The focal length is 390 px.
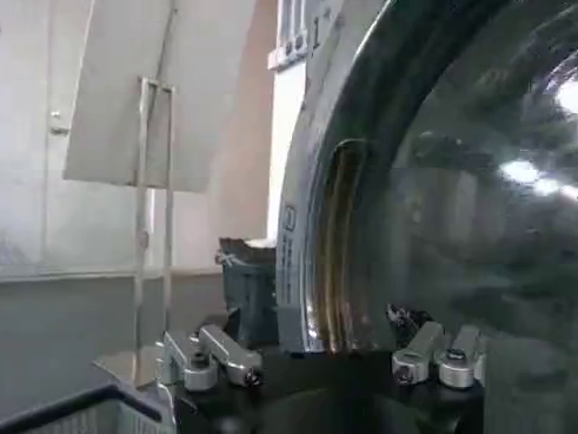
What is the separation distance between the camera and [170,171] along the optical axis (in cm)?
142.7

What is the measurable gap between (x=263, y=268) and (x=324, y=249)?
121.6cm

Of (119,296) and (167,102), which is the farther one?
(119,296)

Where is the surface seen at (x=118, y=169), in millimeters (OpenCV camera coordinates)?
(-587, -164, 1357)

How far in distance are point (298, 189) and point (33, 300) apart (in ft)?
8.24

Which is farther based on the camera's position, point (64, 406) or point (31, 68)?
point (31, 68)

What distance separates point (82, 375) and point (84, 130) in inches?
32.13

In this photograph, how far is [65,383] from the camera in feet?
4.13

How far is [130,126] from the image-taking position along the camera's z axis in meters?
1.34

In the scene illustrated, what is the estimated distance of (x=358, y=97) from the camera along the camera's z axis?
0.975 ft

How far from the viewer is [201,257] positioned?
318.8cm

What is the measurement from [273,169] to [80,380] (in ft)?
4.28

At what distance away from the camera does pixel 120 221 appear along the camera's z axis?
10.130 feet

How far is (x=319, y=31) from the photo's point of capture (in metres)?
0.41

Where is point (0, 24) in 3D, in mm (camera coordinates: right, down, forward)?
(-1909, -1272, 2633)

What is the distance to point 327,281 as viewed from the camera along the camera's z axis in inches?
13.23

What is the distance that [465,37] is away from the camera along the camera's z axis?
0.27 metres

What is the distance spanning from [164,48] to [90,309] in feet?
4.87

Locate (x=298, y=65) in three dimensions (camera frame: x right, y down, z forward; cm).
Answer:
(4.8, -75.1, 195.1)

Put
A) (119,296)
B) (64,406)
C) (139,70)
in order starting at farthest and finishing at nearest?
(119,296)
(139,70)
(64,406)

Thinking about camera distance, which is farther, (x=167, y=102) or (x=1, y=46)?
(x=1, y=46)

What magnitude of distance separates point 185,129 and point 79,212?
1.90 metres

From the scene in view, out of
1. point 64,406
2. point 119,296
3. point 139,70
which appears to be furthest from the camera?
point 119,296
